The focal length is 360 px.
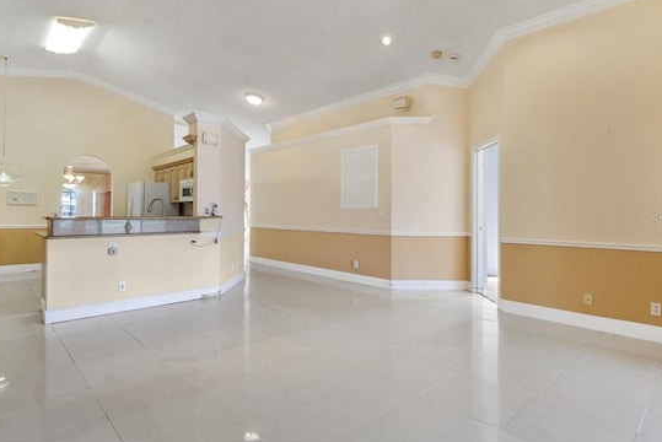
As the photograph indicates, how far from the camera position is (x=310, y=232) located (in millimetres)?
6988

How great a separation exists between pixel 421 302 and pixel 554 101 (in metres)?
2.83

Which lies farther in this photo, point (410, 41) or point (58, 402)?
point (410, 41)

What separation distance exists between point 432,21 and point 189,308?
15.0 ft

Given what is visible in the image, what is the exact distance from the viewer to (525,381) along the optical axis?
260 centimetres

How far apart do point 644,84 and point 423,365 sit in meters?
3.33

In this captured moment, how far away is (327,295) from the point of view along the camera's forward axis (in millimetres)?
5276

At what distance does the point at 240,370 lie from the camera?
2.69 m

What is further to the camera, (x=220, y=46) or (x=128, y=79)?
(x=128, y=79)

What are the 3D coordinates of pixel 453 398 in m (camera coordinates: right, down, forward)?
(0.78, 1.14, 2.34)

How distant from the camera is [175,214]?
254 inches

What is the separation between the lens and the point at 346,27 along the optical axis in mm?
4750

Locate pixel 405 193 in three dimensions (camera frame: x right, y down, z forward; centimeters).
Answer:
(116, -43, 569)

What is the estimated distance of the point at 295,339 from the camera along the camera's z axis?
11.1ft

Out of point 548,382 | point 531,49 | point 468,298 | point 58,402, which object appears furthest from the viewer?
point 468,298

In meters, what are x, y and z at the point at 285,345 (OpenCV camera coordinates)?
(-0.41, 1.12, 3.23)

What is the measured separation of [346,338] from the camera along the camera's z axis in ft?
11.4

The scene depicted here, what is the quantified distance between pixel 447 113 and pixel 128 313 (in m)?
5.20

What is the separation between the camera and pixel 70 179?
23.4 feet

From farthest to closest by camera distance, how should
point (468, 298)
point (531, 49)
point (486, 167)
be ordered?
point (486, 167), point (468, 298), point (531, 49)

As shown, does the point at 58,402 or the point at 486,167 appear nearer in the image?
the point at 58,402

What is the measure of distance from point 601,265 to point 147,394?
4.23m

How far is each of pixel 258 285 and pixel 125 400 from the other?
3.62 m
